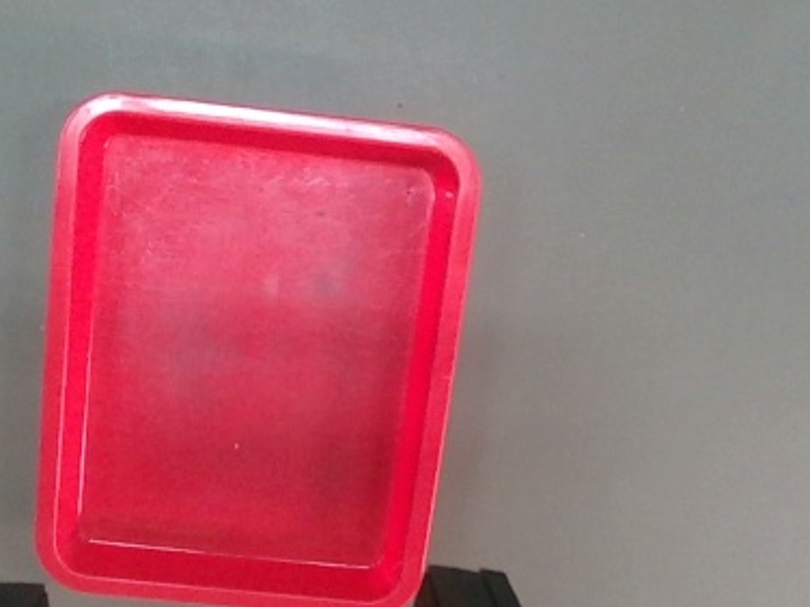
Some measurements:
To be centred horizontally in the shot, must the red tray near [257, 270] move to the right or to the left? -> Right.
The red tray near [257, 270] narrower than 39 centimeters? True or false? -> True.
